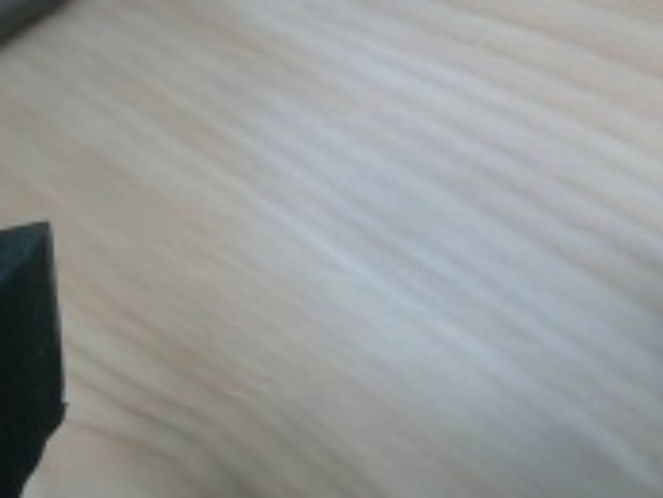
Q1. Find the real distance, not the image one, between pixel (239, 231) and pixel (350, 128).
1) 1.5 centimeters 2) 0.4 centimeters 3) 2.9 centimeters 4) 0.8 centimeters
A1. 3

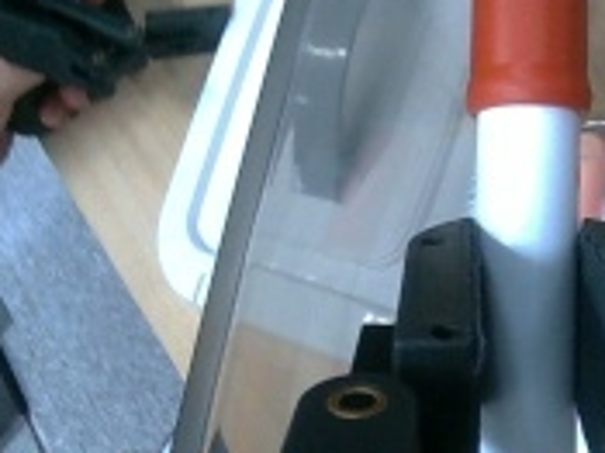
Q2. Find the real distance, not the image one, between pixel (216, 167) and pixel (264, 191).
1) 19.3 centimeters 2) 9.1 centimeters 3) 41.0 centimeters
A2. 1

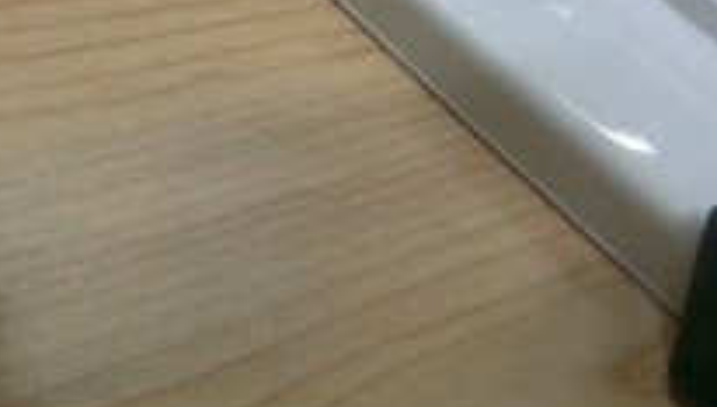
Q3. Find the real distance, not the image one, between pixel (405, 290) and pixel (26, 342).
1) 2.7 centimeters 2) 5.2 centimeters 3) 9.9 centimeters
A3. 2

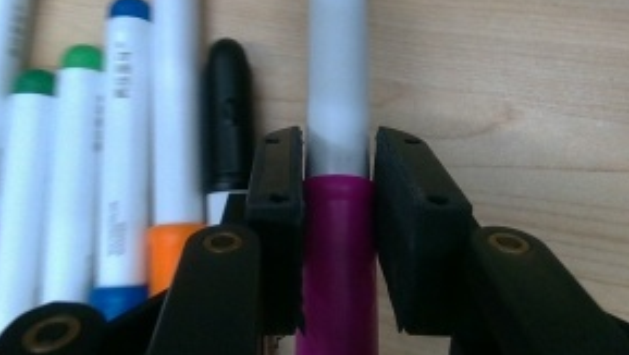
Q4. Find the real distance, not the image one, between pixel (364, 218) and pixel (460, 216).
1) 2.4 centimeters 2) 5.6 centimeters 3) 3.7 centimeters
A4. 1

